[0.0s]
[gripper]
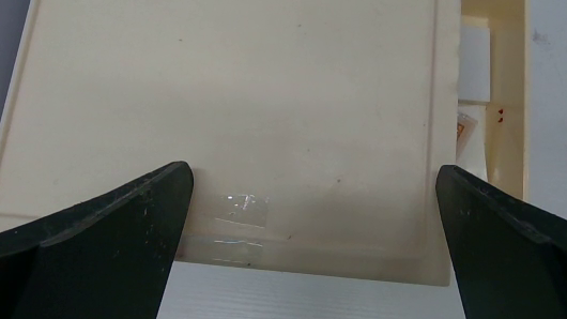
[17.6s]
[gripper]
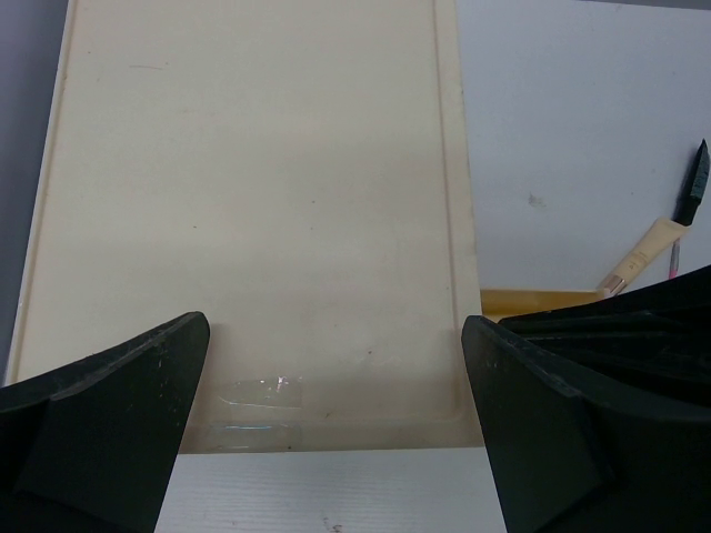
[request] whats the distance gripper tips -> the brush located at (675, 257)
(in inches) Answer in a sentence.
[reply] The brush located at (675, 257) is 17.1 inches away.
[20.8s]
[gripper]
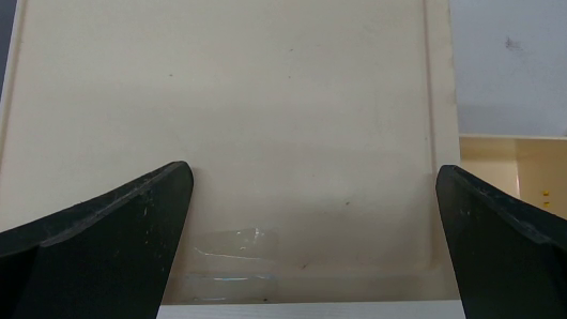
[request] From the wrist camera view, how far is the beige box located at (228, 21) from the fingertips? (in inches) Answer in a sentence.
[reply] That's about 2.6 inches.
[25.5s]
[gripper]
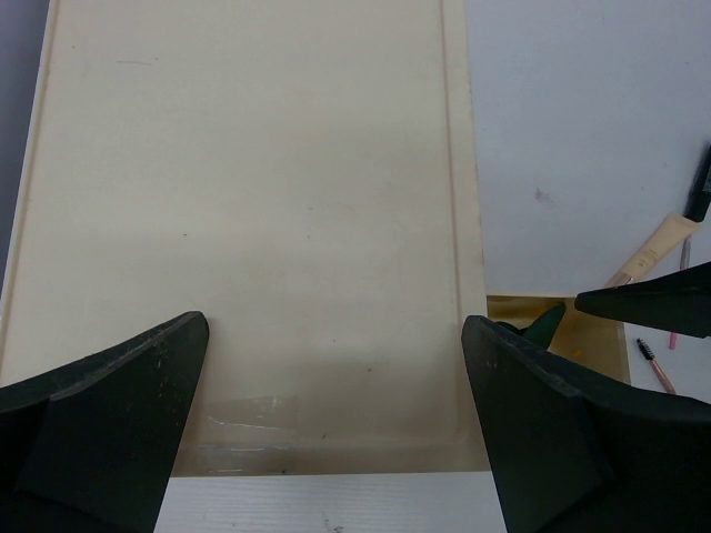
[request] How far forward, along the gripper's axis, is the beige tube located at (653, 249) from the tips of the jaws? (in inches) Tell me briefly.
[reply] Something like 7.7 inches.
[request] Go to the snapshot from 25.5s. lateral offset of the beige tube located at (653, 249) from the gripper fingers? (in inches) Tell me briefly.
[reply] Approximately 11.4 inches to the right.
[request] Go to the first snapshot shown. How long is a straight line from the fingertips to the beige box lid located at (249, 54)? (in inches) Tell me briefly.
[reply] Roughly 2.1 inches.
